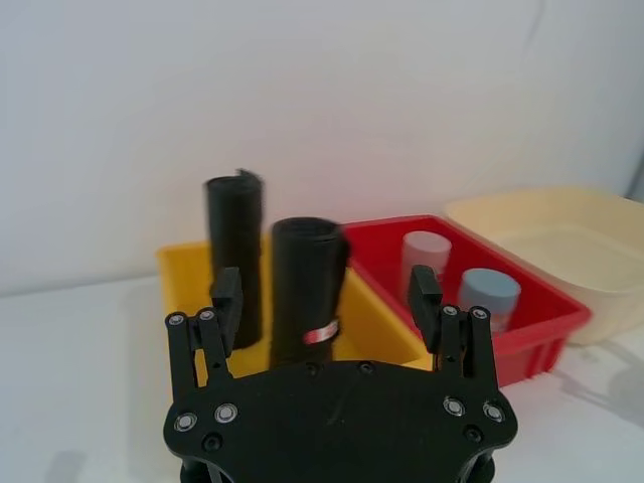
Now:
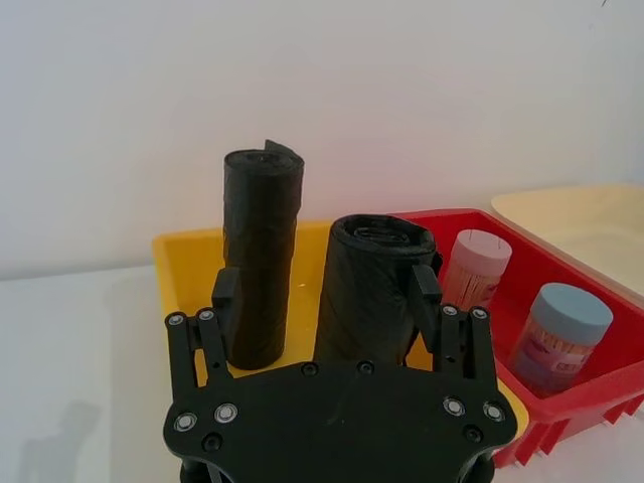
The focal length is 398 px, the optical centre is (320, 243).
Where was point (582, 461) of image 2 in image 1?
hidden
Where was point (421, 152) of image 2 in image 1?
[372, 165]
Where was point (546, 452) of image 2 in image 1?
hidden
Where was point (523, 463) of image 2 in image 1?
hidden
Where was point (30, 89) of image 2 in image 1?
out of view
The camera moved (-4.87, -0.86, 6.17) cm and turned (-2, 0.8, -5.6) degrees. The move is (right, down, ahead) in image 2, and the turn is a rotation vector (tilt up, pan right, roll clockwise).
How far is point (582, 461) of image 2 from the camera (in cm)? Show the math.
In image 1: hidden, so can't triangulate
Depth by eye ≈ 30.0 cm
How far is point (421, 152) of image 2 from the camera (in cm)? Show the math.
In image 1: (372, 165)
Lens distortion: small
Corrected for the turn = (372, 165) rotated by (2, -0.8, 5.6) degrees = (375, 156)
Disparity in x = 375 - 421 = -46 px
Pixels from centre = 375 - 320 = 55 px
Depth = (focal length × move right - pixels from centre × move ahead) / disparity = (398 × (-4.87) - 55 × 6.17) / (-46) = (-1938.26 - 339.35) / (-46) = -2277.61 / (-46) = 49.5 cm
